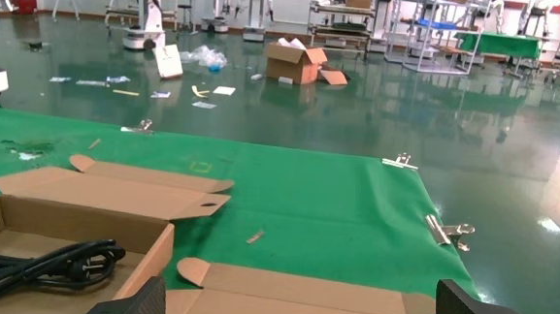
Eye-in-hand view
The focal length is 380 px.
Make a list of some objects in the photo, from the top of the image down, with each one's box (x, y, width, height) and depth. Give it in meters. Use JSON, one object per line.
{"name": "metal frame cart", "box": [308, 1, 67, 59], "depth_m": 6.796}
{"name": "green covered table", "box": [455, 32, 85, 27], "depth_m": 5.922}
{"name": "open brown cardboard box", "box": [266, 43, 80, 42], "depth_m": 4.379}
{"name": "clear plastic bag", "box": [180, 45, 47, 25], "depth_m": 5.143}
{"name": "silver metal clip", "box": [425, 214, 51, 38], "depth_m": 0.590}

